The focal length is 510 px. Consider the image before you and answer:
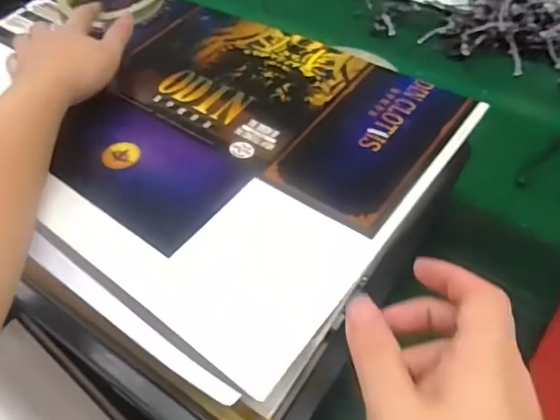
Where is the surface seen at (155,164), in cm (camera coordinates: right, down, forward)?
(-10.4, -3.8, 40.8)

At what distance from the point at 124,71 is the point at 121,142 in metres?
0.097

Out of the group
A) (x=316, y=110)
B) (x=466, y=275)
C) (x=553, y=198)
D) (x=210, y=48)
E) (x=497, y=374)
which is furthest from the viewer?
(x=553, y=198)

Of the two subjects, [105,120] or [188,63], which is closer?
[105,120]

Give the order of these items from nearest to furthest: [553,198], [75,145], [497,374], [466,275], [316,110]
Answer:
1. [497,374]
2. [466,275]
3. [75,145]
4. [316,110]
5. [553,198]

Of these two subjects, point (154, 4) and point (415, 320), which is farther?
point (154, 4)

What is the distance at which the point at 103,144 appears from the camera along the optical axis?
41.5 cm

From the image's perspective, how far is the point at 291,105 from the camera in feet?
1.485

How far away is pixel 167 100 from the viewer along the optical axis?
0.456 meters

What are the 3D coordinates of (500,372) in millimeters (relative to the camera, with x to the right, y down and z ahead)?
(92, 69, 250)

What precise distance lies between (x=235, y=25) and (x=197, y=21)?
0.042 metres

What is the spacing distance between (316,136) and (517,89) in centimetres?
40.2

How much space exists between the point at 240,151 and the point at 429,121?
0.153 m

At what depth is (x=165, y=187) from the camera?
0.392 meters

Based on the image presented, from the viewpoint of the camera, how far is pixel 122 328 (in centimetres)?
33.5

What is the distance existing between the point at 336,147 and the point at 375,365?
0.202 metres

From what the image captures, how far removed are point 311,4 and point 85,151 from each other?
551 mm

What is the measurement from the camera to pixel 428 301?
1.053 ft

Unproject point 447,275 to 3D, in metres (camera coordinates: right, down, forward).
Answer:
(0.088, 0.035, 0.309)

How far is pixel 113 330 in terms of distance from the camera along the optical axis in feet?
1.113

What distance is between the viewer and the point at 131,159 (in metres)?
0.409

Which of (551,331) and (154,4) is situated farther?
(154,4)

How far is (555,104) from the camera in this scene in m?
0.700
